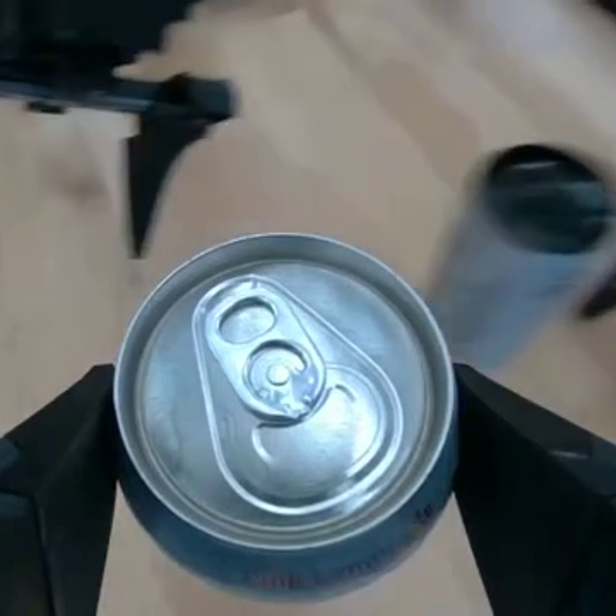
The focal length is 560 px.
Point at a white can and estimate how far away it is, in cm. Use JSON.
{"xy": [538, 219], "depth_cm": 20.9}
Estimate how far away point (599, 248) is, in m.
0.20
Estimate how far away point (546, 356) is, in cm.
34.4
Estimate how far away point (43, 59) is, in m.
0.25
